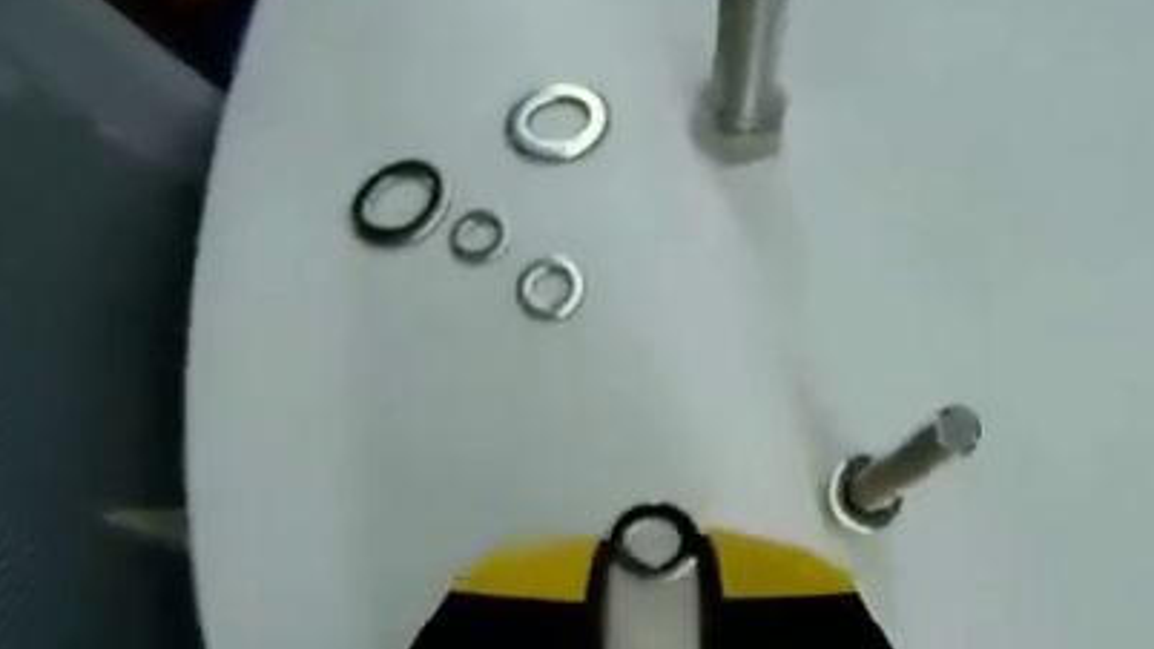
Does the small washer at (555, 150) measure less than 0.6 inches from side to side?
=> No
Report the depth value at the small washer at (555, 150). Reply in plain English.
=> Its depth is about 7.9 inches.
